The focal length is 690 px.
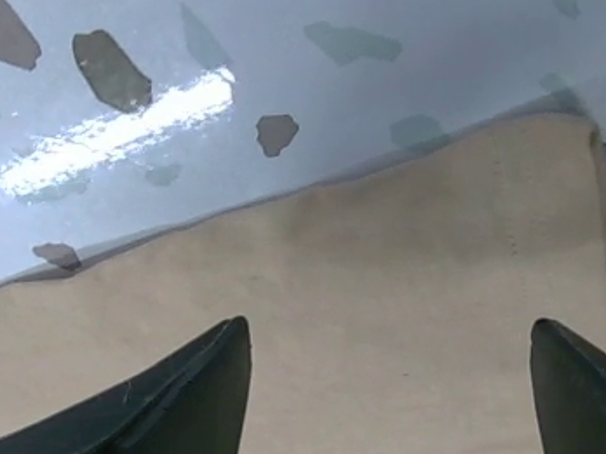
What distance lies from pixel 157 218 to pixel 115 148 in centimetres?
2.0

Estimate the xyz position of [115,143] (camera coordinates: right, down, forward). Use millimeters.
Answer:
(-40, -18, 155)

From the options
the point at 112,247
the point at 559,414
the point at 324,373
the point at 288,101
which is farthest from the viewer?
the point at 324,373

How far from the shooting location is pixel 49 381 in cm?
20.9

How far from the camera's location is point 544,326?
136 mm

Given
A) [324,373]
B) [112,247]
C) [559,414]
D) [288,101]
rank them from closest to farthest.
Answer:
[559,414] → [288,101] → [112,247] → [324,373]

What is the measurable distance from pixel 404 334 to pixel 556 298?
0.041 m

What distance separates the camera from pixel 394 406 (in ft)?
0.667

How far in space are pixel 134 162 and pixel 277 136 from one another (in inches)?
1.30

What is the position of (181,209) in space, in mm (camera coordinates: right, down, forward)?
(-28, -4, 165)

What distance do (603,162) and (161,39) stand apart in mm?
96

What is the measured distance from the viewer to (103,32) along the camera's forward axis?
14.0 cm

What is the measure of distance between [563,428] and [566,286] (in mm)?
59

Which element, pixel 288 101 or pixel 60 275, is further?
pixel 60 275

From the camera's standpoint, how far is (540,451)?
21.2 centimetres

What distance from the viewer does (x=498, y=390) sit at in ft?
0.639

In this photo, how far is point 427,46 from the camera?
5.26 inches

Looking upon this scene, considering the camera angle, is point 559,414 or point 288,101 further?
point 288,101

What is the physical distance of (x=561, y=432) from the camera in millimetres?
119

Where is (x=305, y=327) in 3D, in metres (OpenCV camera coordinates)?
(0.001, 0.027, 0.185)

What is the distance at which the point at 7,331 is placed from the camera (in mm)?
196

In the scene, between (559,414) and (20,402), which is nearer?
(559,414)

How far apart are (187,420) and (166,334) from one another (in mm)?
87
